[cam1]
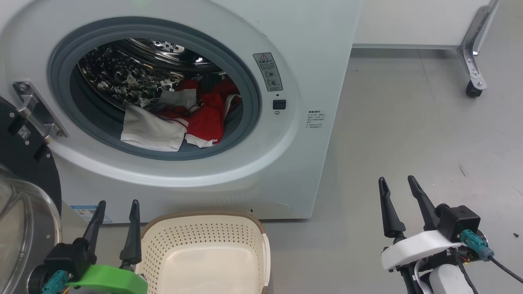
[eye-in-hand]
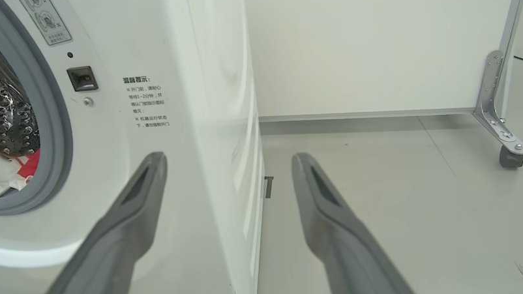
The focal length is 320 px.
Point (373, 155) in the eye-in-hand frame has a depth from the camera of 0.968 meters.
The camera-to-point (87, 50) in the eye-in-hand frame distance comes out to 0.253 meters.
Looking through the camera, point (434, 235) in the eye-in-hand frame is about 0.715 meters away.
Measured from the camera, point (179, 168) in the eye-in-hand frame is 0.294 meters away.
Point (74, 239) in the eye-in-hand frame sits 0.388 meters from the camera.
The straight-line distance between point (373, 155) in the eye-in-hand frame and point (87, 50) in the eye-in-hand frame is 0.854 meters.
